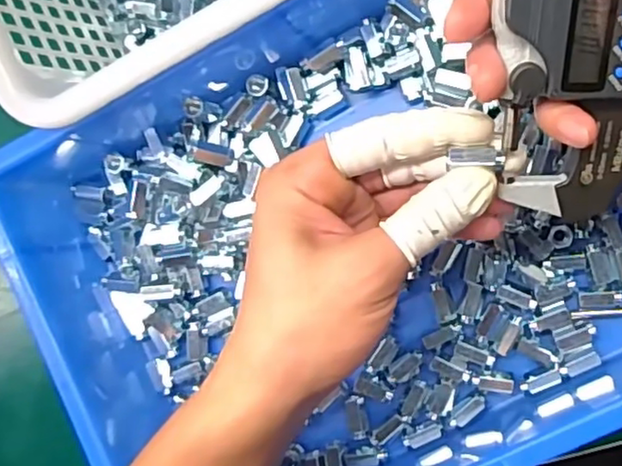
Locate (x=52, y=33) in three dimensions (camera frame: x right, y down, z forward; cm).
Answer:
(-13.0, -10.3, 34.9)

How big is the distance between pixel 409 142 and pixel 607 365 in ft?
0.549

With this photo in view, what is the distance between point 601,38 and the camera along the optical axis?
0.195 meters

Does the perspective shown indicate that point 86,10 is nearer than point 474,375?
No

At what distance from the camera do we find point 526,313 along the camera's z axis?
31.5 centimetres

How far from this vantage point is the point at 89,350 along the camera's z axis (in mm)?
371

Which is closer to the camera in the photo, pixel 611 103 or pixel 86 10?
pixel 611 103

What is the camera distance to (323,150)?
23.3 cm

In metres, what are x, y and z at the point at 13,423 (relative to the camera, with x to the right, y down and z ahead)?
(-0.175, 0.114, 0.422)

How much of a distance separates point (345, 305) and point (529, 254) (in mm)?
142

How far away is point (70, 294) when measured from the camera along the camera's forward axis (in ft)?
1.240

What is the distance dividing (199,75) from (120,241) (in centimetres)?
10.5

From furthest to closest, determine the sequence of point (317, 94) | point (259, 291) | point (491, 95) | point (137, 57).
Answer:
point (317, 94) > point (137, 57) > point (259, 291) > point (491, 95)

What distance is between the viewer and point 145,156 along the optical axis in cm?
37.7

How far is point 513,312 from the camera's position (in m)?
0.317

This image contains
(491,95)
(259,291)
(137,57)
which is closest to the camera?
(491,95)

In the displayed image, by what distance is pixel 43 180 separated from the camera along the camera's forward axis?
0.376m

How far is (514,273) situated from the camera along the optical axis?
322 mm

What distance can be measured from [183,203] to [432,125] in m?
0.177

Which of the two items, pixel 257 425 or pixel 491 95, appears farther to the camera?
pixel 257 425

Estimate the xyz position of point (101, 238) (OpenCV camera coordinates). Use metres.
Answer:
(-0.116, 0.003, 0.388)

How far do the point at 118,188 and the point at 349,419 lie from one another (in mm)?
183
